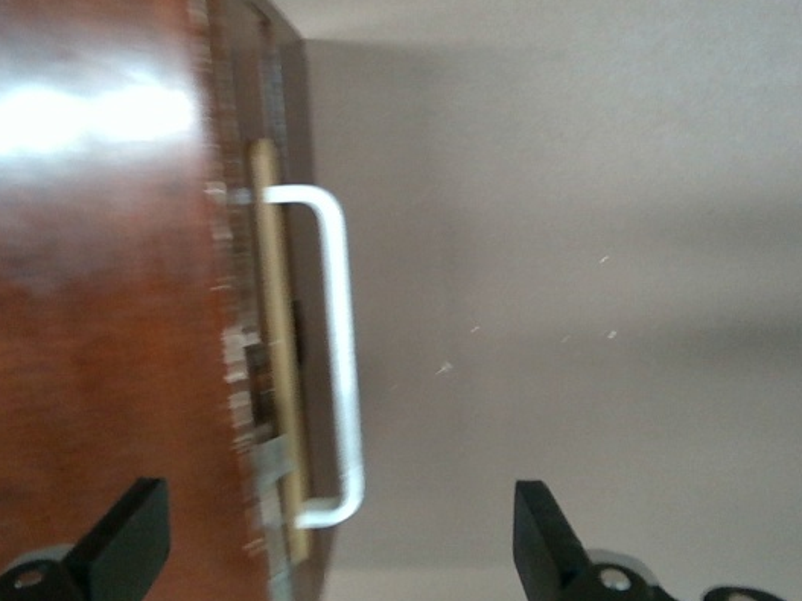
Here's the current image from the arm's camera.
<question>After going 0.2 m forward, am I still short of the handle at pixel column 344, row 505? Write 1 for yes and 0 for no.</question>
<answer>0</answer>
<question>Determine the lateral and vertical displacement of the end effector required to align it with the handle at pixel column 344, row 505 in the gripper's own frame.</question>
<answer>0.006 m to the left / 0.056 m down</answer>
